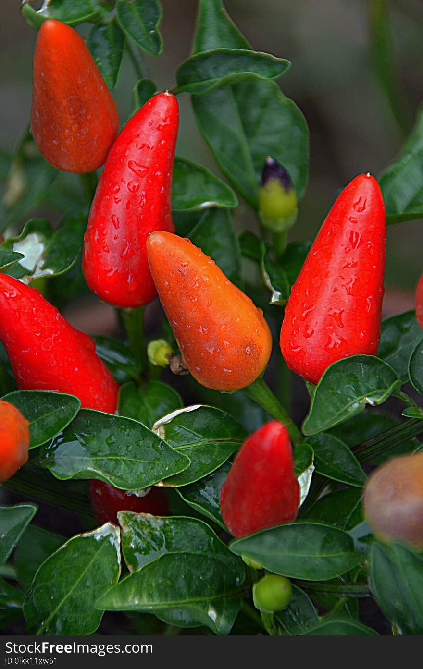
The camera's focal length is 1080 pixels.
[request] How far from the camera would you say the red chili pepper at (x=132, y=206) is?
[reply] The red chili pepper at (x=132, y=206) has a depth from the camera of 20.3 centimetres.
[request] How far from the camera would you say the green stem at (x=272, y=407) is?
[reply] The green stem at (x=272, y=407) has a depth from the camera of 21.9 centimetres.
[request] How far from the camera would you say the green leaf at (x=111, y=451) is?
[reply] The green leaf at (x=111, y=451) has a depth from the camera of 20.1 centimetres.
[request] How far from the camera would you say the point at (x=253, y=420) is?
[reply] The point at (x=253, y=420) has a depth from the camera of 24.5 centimetres.
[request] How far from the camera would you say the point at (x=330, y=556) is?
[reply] The point at (x=330, y=556) has a depth from the camera of 19.0 centimetres.
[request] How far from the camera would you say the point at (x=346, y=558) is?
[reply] The point at (x=346, y=558) has a depth from the camera of 19.1 centimetres.
